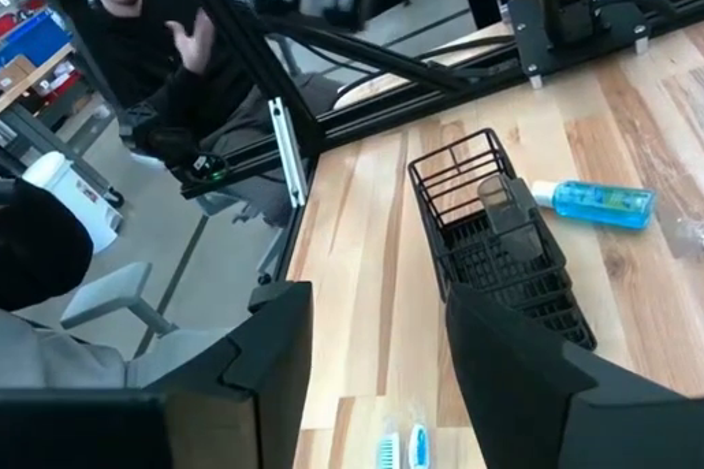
**Question:** If someone wants to set a spoon beside the small blue bottle at 606,204 on the same side as the gripper, which side, left or right, in the camera's view should they use?
Options: left | right
**Answer:** left

**Question:** From which side should air be blown at the small blue bottle at 606,204 to move it toward the photo's middle, left or right?
Options: left | right
**Answer:** right

